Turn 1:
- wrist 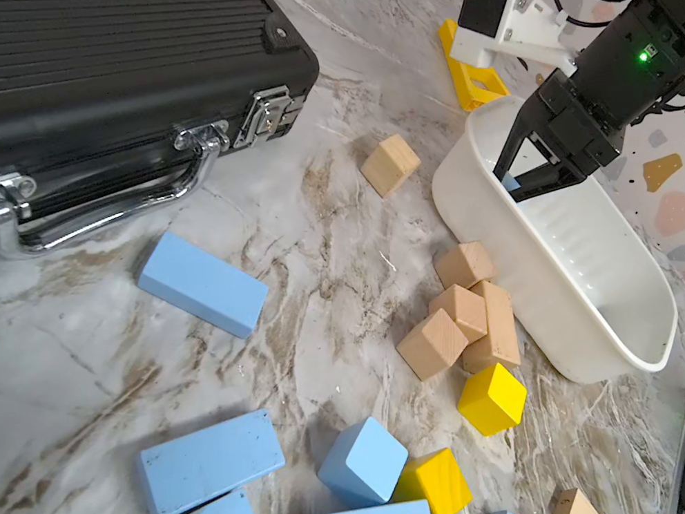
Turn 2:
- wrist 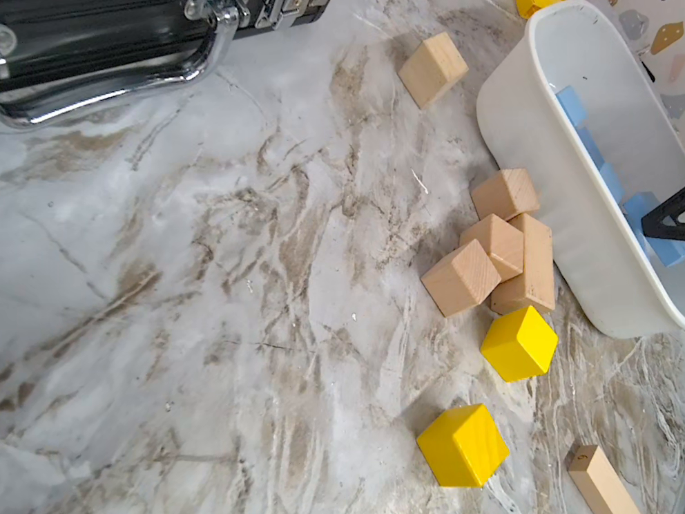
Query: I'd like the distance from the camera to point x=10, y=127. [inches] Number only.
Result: 7.5
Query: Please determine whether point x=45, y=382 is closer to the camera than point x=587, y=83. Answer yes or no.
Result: yes
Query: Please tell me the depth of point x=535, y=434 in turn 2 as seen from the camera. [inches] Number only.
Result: 11.4
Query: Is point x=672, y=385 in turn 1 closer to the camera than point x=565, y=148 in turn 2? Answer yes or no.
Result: no
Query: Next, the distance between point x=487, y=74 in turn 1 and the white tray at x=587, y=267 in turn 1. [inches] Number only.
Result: 10.0
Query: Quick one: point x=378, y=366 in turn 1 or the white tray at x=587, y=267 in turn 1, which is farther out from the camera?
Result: white tray at x=587, y=267 in turn 1
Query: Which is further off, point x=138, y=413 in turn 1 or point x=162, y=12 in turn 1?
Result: point x=162, y=12 in turn 1
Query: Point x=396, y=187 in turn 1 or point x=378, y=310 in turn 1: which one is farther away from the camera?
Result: point x=396, y=187 in turn 1
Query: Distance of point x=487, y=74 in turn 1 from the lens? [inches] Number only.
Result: 23.1
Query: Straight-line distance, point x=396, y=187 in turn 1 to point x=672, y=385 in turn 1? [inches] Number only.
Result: 15.1
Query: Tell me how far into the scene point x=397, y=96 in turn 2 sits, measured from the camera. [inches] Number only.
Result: 13.2
